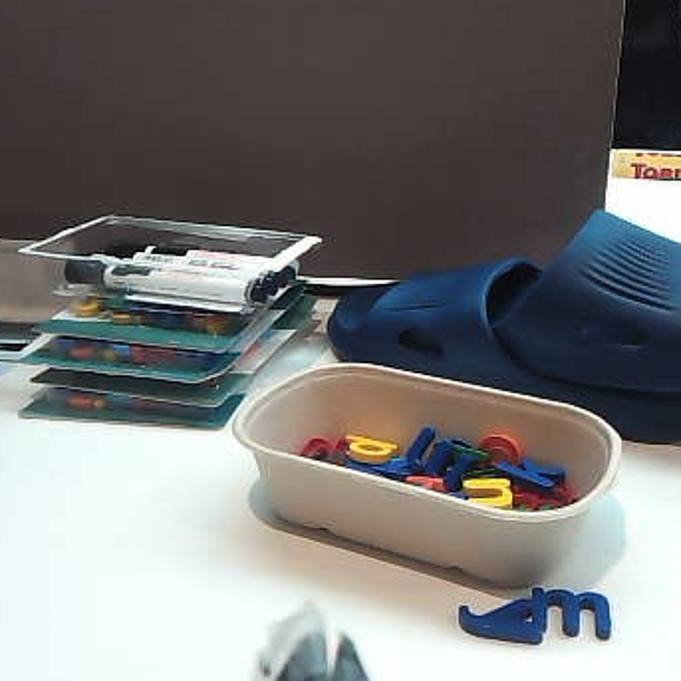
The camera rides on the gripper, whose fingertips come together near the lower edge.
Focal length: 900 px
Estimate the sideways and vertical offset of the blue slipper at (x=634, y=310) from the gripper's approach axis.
Right: 12.9 cm, down: 19.0 cm.
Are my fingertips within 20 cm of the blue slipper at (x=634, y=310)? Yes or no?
No.
